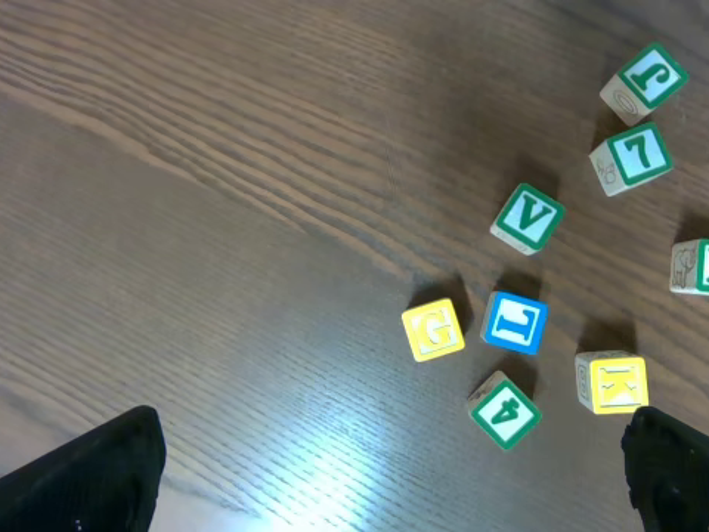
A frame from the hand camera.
estimated width of the yellow block @ (430,319): 3.0 cm
object width the blue block @ (514,319): 3.2 cm
